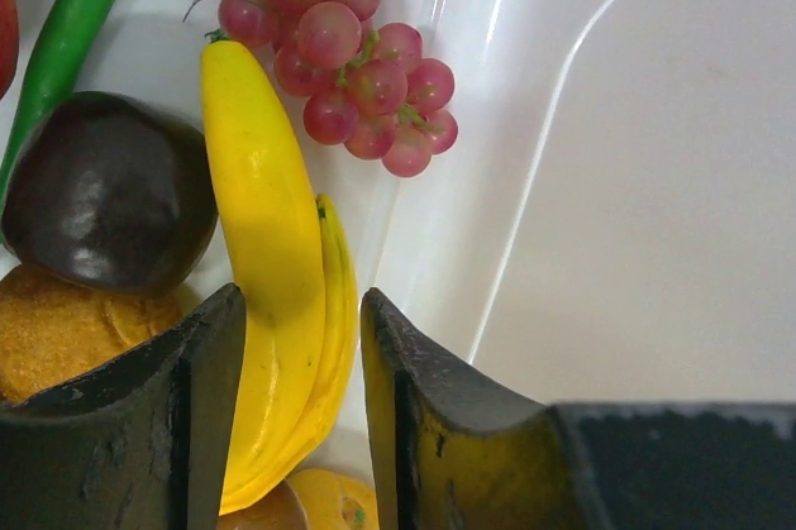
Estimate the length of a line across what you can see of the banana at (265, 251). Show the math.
Physical size ≈ 13.3 cm
Endpoints: (257, 62), (277, 484)
Size in pixels = √((277 - 257)² + (484 - 62)²) = 422 px
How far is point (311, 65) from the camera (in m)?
0.165
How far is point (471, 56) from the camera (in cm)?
20.7
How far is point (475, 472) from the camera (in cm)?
4.8
